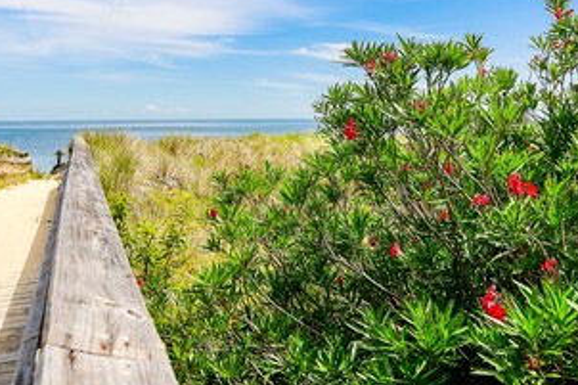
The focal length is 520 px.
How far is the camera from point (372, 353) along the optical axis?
3166 mm

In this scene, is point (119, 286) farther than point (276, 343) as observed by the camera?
No

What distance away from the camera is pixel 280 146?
18501 mm

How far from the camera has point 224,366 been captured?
349 centimetres

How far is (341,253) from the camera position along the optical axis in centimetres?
407

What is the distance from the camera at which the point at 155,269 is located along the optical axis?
5685mm

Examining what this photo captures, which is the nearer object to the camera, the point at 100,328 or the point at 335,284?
the point at 100,328

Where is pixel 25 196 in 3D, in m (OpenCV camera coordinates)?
(-5.99, 0.03, 13.05)

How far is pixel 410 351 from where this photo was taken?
8.09 feet

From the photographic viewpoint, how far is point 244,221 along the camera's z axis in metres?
4.17

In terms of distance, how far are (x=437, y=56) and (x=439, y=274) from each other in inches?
56.4

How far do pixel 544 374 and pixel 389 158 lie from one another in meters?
1.77

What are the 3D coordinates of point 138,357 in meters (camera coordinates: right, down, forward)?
(-0.31, 0.35, 1.20)

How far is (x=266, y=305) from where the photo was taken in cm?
400

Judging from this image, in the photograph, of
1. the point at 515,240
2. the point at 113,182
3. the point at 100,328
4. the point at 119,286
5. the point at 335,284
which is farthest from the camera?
the point at 113,182

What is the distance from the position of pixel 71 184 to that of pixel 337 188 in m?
1.93

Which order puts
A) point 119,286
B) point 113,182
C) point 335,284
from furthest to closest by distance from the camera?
point 113,182 → point 335,284 → point 119,286

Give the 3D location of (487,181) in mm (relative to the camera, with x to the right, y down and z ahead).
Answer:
(1107, -64, 2771)

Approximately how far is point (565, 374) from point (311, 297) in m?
2.32

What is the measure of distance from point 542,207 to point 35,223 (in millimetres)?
9318

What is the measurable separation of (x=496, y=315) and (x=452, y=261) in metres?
1.19

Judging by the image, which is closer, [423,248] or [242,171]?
[423,248]

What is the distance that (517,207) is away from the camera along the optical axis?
2.47 meters
